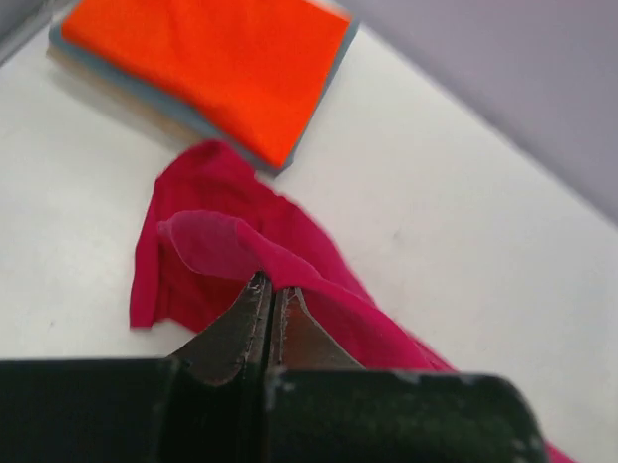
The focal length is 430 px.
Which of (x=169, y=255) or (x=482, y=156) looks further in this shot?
(x=482, y=156)

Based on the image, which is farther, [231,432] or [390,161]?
[390,161]

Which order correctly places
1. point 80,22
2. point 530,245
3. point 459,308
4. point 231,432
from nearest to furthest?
point 231,432 < point 80,22 < point 459,308 < point 530,245

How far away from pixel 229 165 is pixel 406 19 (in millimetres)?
359

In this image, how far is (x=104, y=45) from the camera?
37.4 centimetres

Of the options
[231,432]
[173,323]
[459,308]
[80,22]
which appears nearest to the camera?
[231,432]

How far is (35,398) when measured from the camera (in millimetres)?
31

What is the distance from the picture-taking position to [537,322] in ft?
2.044

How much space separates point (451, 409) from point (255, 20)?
489 millimetres

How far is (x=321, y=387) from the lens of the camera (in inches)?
1.27

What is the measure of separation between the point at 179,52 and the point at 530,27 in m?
0.424

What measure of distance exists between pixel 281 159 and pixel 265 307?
1.121 ft

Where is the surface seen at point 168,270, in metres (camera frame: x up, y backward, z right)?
(-0.040, -0.433, -0.143)

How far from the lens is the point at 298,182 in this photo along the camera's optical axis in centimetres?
53.7

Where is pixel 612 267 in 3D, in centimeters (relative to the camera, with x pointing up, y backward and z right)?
(-5.8, -71.1, 49.1)

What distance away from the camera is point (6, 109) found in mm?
431

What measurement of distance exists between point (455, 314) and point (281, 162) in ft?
1.030

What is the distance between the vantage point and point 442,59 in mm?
637

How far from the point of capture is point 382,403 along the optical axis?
0.032 metres

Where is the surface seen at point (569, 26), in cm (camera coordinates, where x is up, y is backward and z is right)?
(24.0, -51.4, 30.5)

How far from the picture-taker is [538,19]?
524 mm

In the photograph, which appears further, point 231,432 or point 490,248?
point 490,248

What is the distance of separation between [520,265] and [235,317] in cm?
63.0
